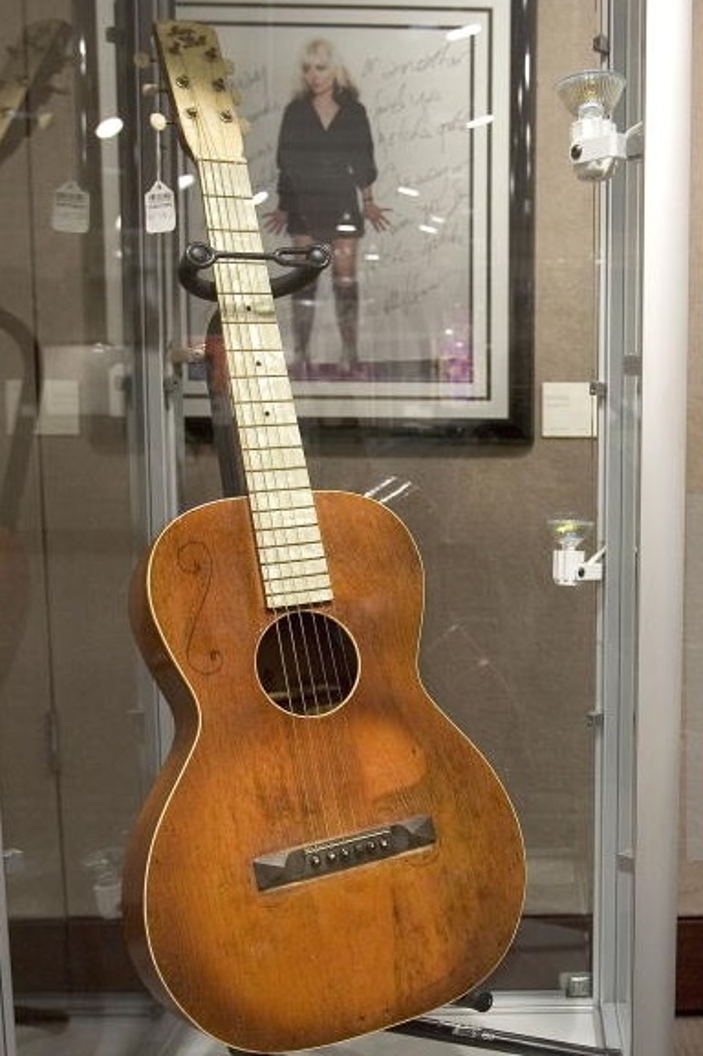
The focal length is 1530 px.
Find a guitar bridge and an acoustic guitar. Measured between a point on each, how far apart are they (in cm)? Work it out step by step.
Guitar bridge: at (343, 853), depth ≈ 140.5 cm
Acoustic guitar: at (301, 718), depth ≈ 143.1 cm
Offset in the image plane ≈ 12.7 cm
Depth offset = 143.1 - 140.5 = 2.6 cm
Distance = √(offset in the image plane² + depth offset²) = √(12.7² + 2.6²) = 13.0 cm
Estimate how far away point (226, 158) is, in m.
1.491
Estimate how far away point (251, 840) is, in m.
1.376
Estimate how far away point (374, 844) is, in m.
1.418
